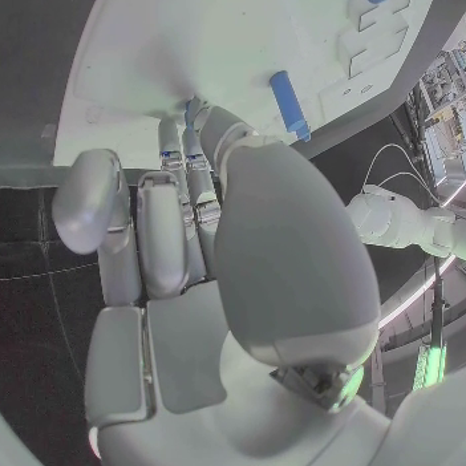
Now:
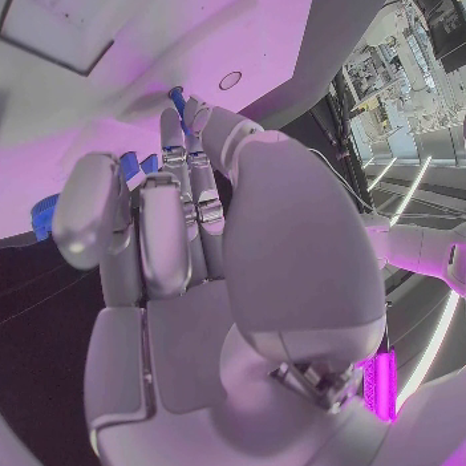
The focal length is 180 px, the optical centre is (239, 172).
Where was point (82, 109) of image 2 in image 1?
[316, 89]
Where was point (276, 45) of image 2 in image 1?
[388, 71]
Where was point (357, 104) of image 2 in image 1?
[432, 113]
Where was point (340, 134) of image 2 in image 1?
[416, 139]
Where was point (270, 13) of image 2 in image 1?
[391, 59]
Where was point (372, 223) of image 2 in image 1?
[438, 214]
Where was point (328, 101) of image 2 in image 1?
[406, 108]
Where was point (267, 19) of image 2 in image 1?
[389, 61]
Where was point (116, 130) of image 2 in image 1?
[313, 105]
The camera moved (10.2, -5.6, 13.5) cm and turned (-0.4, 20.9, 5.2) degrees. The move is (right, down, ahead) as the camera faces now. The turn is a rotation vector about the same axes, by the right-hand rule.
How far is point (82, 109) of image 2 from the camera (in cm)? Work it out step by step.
Match in image 1: (316, 89)
Lens distortion: too large to triangulate
Depth by eye ~ 8.1 cm
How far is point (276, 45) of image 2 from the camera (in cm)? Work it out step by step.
Match in image 1: (388, 71)
Lens distortion: too large to triangulate
Depth by eye ~ 14.8 cm
